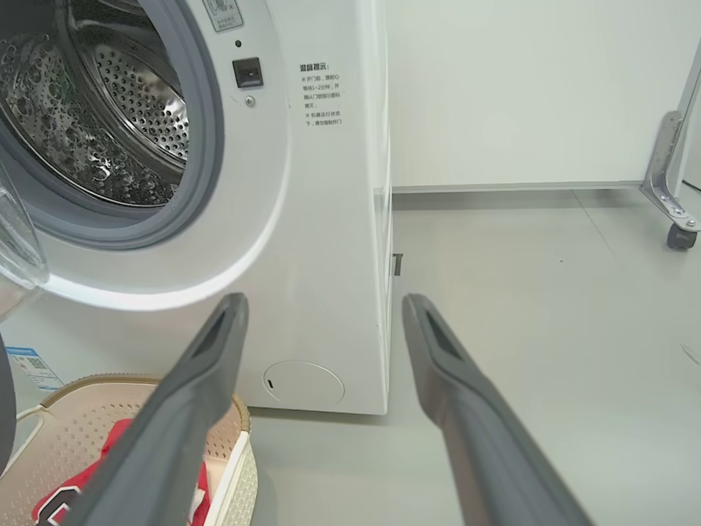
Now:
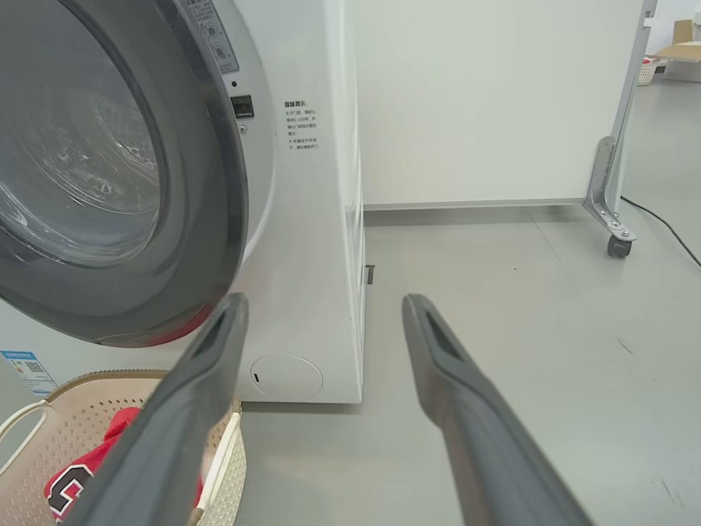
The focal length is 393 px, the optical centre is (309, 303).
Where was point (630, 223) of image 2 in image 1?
[694, 211]
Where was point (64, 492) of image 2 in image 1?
[52, 518]
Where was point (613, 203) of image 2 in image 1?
[674, 187]
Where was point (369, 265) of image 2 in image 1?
[396, 254]
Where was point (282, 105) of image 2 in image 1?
[297, 70]
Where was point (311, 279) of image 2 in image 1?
[331, 279]
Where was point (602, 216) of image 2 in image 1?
[662, 202]
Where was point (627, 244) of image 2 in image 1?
[691, 235]
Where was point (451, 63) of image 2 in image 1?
[495, 26]
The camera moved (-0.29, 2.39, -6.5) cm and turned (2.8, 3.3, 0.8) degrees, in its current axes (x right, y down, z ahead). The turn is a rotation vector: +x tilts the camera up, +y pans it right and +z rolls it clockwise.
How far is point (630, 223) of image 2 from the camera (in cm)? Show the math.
Match in image 1: (694, 211)
Lens distortion: too large to triangulate
Estimated depth: about 98.8 cm
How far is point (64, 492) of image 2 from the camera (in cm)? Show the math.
Match in image 1: (52, 518)
Lens distortion: small
Corrected for the turn = (52, 518) rotated by (-2.8, -3.3, -0.8) degrees = (13, 557)
Parallax in y = 557 - 492 = 65 px
Pixels from centre = 557 - 303 = 254 px
Depth = (focal length * move down - pixels from centre * move ahead) / parallax = (393 * 2.39 - 254 * (-6.5)) / 65 = (939.27 - (-1651)) / 65 = 2590.27 / 65 = 39.9 cm
